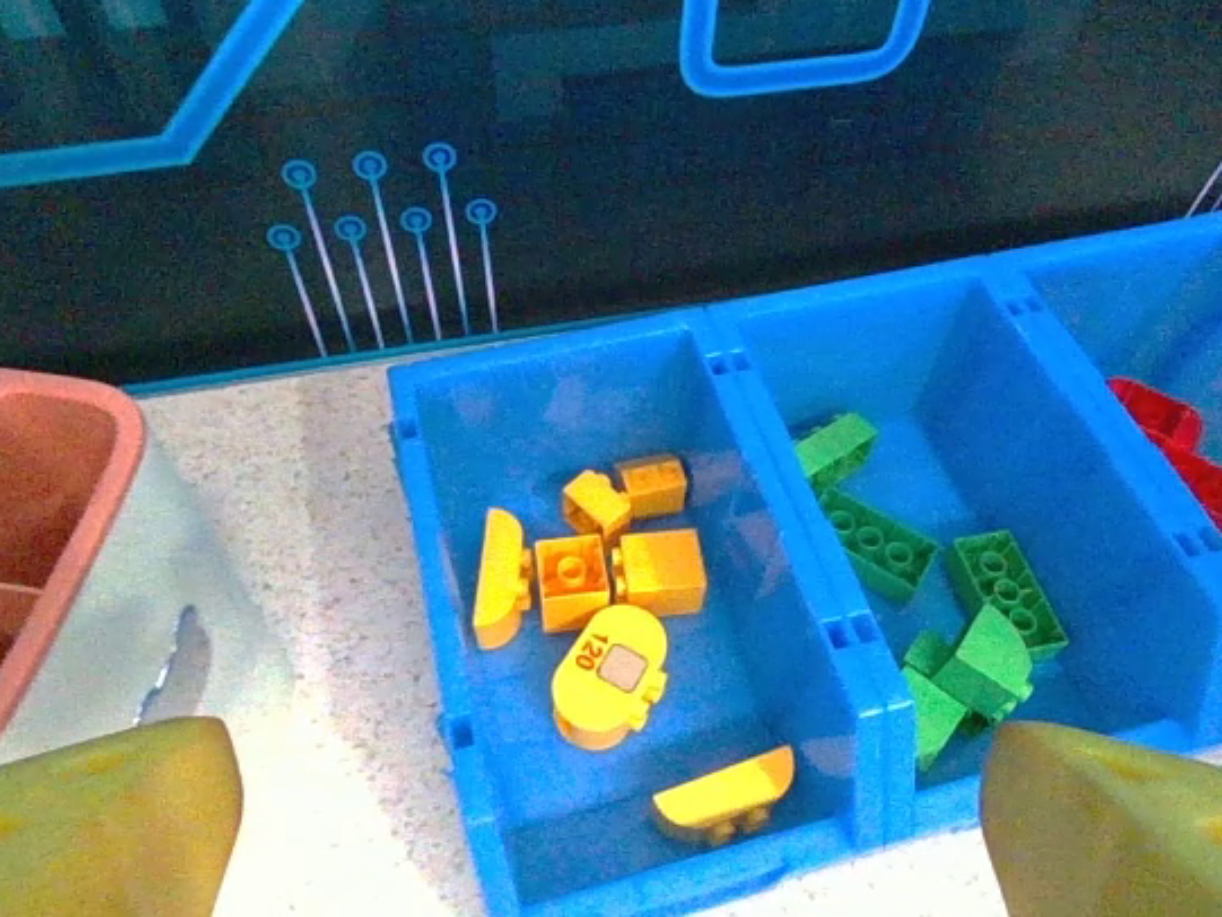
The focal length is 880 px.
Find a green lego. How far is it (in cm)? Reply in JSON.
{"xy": [988, 570], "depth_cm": 45.2}
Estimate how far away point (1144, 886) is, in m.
0.07
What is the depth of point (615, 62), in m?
0.44
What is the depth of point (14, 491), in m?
0.29
